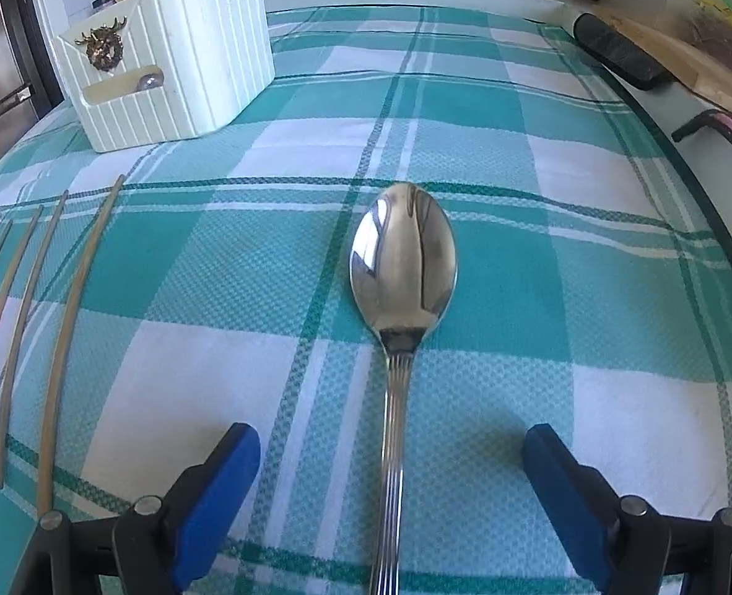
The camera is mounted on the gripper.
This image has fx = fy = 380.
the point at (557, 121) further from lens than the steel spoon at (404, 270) Yes.
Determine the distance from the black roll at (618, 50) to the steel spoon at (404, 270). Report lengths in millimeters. They're about 356 millimeters apart.
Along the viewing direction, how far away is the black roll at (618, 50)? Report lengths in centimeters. Depth: 25.6 centimeters.
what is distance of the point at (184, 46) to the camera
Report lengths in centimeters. 18.7 centimeters from the camera.
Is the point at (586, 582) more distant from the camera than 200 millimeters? No.
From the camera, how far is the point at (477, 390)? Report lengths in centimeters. Depth: 12.1 centimeters.
